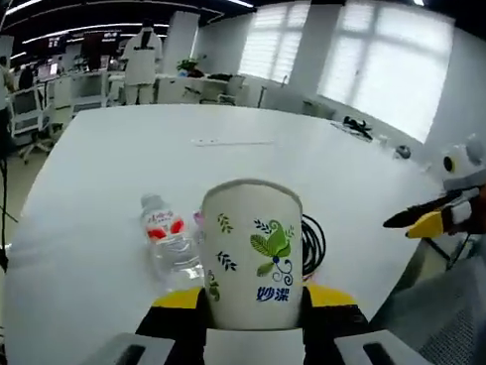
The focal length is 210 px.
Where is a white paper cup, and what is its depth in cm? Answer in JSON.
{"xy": [252, 247], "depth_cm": 10.1}
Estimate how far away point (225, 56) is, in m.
4.568
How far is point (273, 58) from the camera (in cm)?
343.1
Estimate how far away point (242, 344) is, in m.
0.179
